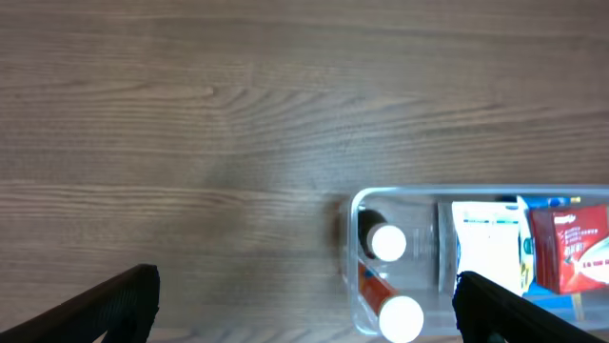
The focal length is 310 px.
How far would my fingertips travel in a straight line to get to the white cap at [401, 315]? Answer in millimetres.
173
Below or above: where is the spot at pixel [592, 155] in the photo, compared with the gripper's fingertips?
above
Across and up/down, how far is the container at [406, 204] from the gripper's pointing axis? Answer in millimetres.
124 right, then 131 down
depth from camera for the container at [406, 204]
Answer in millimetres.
381
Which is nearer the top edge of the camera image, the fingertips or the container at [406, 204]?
the container at [406, 204]
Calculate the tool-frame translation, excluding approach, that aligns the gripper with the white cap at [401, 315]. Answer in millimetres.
73 right, then 128 down
